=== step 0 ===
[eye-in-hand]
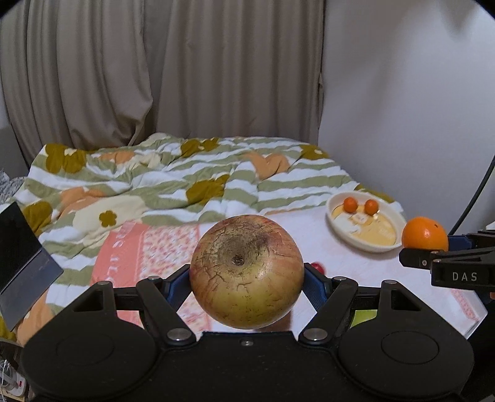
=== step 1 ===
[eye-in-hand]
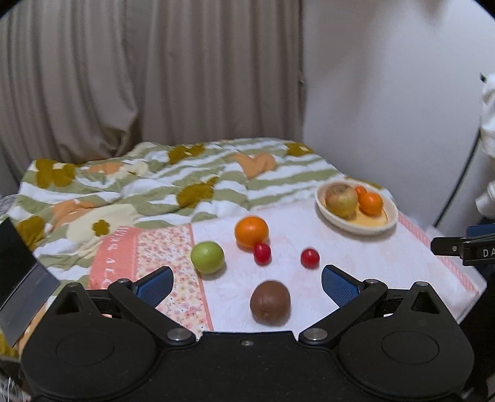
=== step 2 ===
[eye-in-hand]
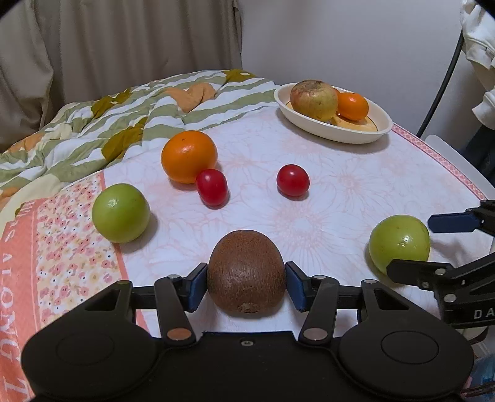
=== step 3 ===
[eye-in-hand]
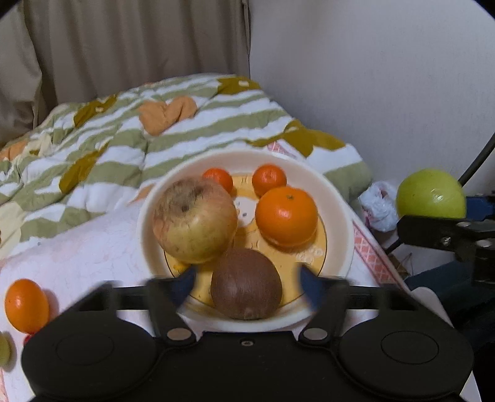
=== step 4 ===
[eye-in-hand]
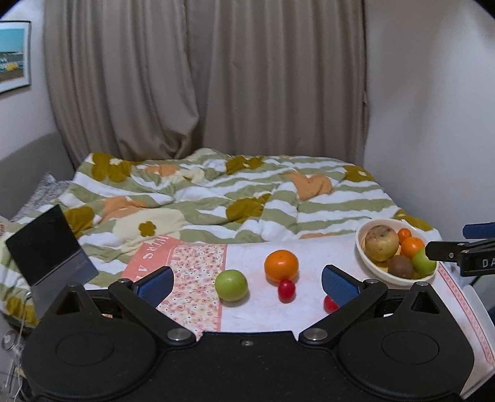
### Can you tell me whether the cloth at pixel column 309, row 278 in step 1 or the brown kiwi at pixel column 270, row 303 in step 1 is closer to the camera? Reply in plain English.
Between the cloth at pixel column 309, row 278 in step 1 and the brown kiwi at pixel column 270, row 303 in step 1, the one that comes first in depth is the brown kiwi.

